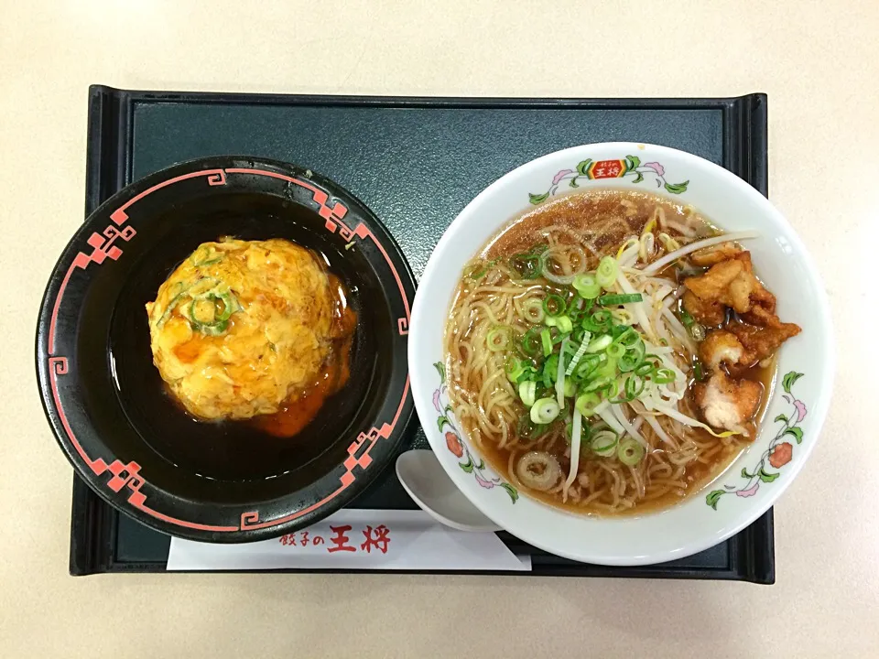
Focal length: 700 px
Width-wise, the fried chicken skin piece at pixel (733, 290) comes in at 4 cm.
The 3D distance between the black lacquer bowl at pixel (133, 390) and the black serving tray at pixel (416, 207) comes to 18 cm.
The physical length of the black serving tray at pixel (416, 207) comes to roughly 39 cm.
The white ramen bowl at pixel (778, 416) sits 32 cm from the camera.
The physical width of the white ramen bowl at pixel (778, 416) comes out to 19 cm.
